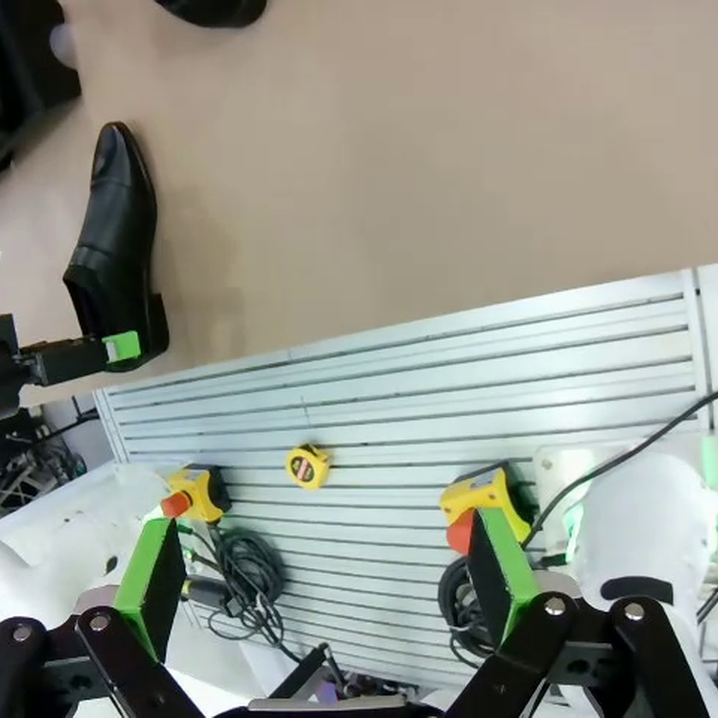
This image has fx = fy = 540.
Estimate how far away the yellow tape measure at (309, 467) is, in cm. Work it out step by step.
Real size: about 6.1 cm
Edges: (287, 456), (326, 476)
Apparent size = sqrt((326 - 287)^2 + (476 - 456)^2) = 44 px
Depth = focal length * real size / apparent size = 540 * 6.1 / 44 = 74.9 cm
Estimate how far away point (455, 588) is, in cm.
64.0
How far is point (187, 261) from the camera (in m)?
0.56
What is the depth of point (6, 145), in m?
0.60
